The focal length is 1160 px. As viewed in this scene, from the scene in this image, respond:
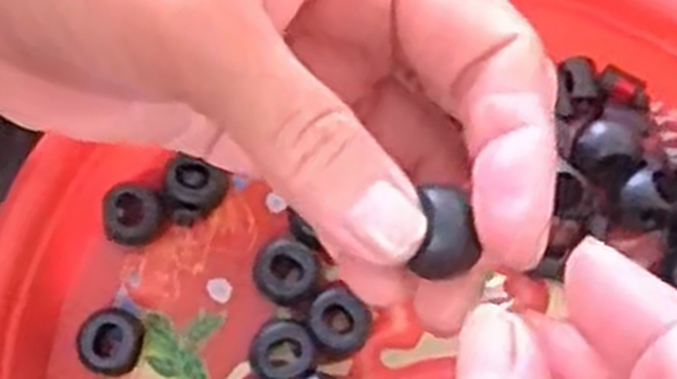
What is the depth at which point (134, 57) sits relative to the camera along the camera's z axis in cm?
21.1

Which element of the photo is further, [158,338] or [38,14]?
[158,338]

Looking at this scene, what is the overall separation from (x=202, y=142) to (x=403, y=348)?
0.087m

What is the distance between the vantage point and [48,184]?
0.298m

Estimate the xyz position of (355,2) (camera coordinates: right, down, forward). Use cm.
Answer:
(0.3, -3.7, 23.2)

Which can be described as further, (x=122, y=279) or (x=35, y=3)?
(x=122, y=279)

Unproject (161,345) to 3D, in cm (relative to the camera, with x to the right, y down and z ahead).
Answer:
(-4.7, 4.1, 30.6)

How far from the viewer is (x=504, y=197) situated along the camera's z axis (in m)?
0.209

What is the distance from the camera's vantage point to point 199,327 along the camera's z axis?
0.308 metres

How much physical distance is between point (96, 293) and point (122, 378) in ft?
0.077

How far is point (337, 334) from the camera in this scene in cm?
29.9

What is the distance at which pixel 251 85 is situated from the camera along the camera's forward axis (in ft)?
0.685

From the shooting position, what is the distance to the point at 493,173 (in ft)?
0.696

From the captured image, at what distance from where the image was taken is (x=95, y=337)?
0.963ft

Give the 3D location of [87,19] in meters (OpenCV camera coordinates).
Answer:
(-0.046, -0.031, 0.210)

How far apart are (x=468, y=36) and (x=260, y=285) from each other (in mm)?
105

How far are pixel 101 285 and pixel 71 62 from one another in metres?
0.103

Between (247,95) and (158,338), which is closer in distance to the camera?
(247,95)

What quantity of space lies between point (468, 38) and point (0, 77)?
0.310 feet

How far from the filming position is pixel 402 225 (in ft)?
0.699
